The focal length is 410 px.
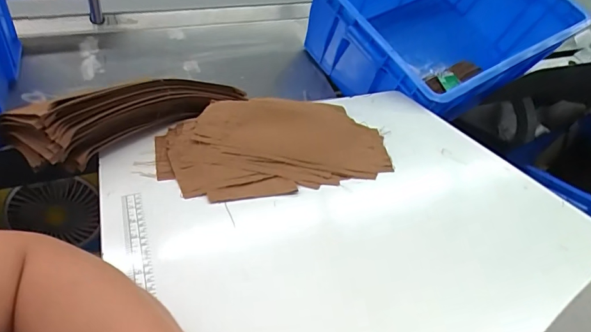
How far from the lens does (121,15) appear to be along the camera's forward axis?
2.794 ft

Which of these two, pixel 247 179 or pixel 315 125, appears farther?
pixel 315 125

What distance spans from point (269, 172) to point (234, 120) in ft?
0.341

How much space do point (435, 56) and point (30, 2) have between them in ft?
3.127

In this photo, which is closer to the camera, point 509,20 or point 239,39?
point 239,39

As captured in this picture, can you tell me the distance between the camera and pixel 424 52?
1078 millimetres

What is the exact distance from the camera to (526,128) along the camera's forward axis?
3.941 ft

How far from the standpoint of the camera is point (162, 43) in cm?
82.6

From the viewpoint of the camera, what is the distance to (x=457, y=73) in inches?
37.02

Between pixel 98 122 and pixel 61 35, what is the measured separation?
16.50 inches

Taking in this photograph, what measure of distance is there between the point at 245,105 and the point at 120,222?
0.249 m

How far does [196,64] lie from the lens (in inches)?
32.77

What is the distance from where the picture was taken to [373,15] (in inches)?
40.58

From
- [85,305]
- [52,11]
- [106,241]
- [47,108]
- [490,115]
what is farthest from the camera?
[490,115]

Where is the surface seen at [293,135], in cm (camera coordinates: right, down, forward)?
(-0.3, -4.2, 56.8)

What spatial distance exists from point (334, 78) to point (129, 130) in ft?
1.647

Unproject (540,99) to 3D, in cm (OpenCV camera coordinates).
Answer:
(84.6, -23.4, 147.6)

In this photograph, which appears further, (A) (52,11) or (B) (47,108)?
(A) (52,11)

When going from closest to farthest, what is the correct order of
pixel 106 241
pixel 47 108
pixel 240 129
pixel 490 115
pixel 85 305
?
pixel 85 305 → pixel 106 241 → pixel 47 108 → pixel 240 129 → pixel 490 115

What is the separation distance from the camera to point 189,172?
20.02 inches

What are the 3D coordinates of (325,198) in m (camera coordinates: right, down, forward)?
(0.036, 0.040, 0.509)

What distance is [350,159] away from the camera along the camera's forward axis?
55.4 centimetres

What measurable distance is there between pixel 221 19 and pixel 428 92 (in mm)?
512
